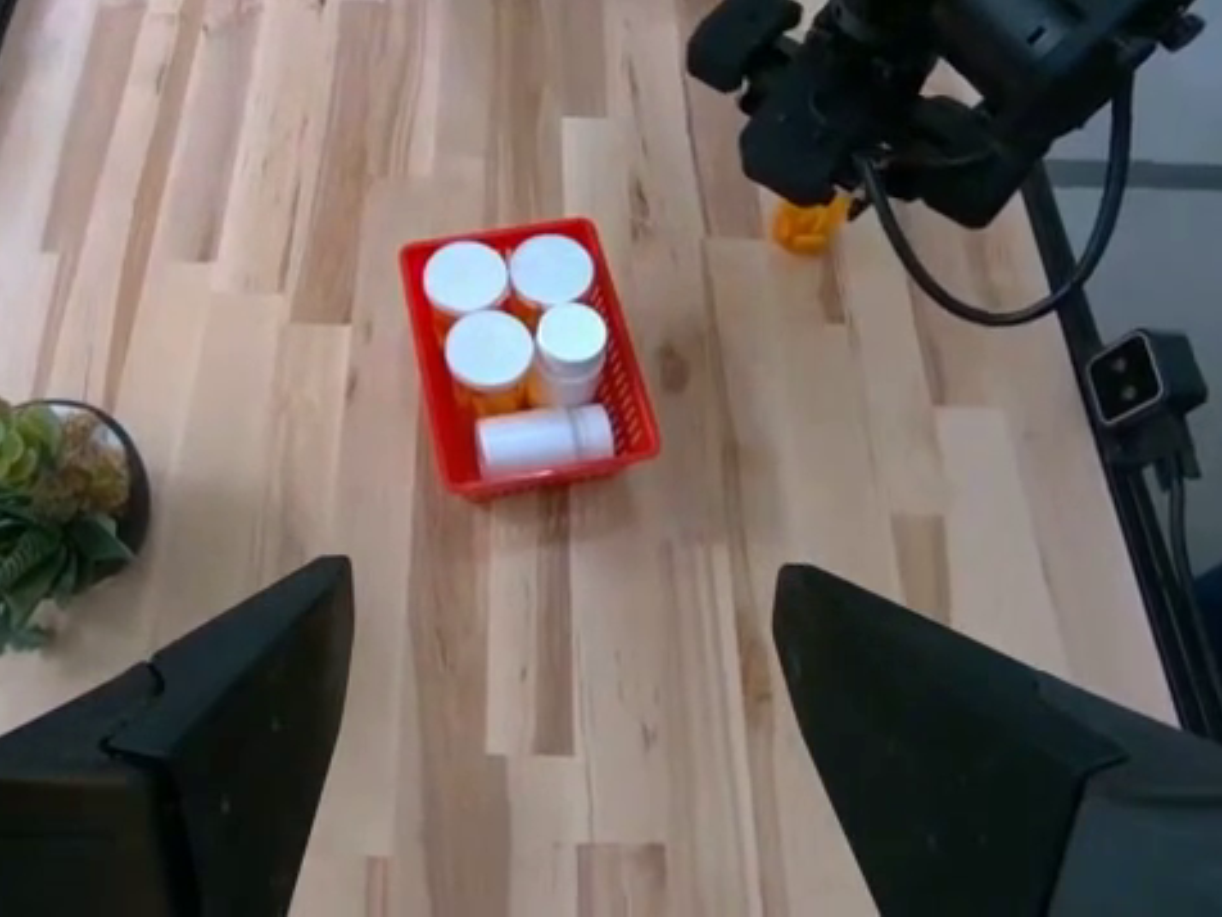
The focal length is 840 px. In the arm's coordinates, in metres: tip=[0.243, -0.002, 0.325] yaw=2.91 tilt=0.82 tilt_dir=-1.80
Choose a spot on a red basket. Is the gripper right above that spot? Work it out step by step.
Red basket: pixel (625, 394)
Spot straight below the gripper: (522, 813)
Gap right in the picture ≈ 0.056 m
Gap up in the picture ≈ 0.203 m
Picture right, in the arm's axes = (cos(yaw), sin(yaw)) = (cos(2.91), sin(2.91)) = (-0.973, 0.230)
Picture up, in the arm's axes = (-sin(yaw), cos(yaw)) = (-0.230, -0.973)
Move = gap right × picture right + gap up × picture up = 0.056 × (-0.973, 0.230) + 0.203 × (-0.230, -0.973) = (-0.101, -0.185) m
New position = tip + move = (0.243, -0.002) + (-0.101, -0.185) = (0.142, -0.187) m
Distance to move = √((-0.101)² + (-0.185)²) = 0.211 m
Lined up (within 0.02 m)? 0.211 ≥ 0.02, so no
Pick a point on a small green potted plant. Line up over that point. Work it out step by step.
Small green potted plant: pixel (37, 476)
Spot straight below the gripper: (522, 813)
Gap right in the picture ≈ -0.216 m
Gap up in the picture ≈ 0.129 m
Picture right, in the arm's axes = (cos(yaw), sin(yaw)) = (cos(2.91), sin(2.91)) = (-0.973, 0.230)
Picture up, in the arm's axes = (-sin(yaw), cos(yaw)) = (-0.230, -0.973)
Move = gap right × picture right + gap up × picture up = -0.216 × (-0.973, 0.230) + 0.129 × (-0.230, -0.973) = (0.180, -0.175) m
New position = tip + move = (0.243, -0.002) + (0.180, -0.175) = (0.423, -0.177) m
Distance to move = √(0.180² + (-0.175)²) = 0.251 m
Lined up before the move (within 0.02 m)? 0.251 ≥ 0.02, so no
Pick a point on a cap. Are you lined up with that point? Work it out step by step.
Cap: pixel (463, 278)
Spot straight below the gripper: (522, 813)
Gap right in the picture ≈ -0.031 m
Gap up in the picture ≈ 0.258 m
Picture right, in the arm's axes = (cos(yaw), sin(yaw)) = (cos(2.91), sin(2.91)) = (-0.973, 0.230)
Picture up, in the arm's axes = (-sin(yaw), cos(yaw)) = (-0.230, -0.973)
Move = gap right × picture right + gap up × picture up = -0.031 × (-0.973, 0.230) + 0.258 × (-0.230, -0.973) = (-0.029, -0.258) m
New position = tip + move = (0.243, -0.002) + (-0.029, -0.258) = (0.214, -0.260) m
Distance to move = √((-0.029)² + (-0.258)²) = 0.260 m
Lined up (within 0.02 m)? 0.260 ≥ 0.02, so no
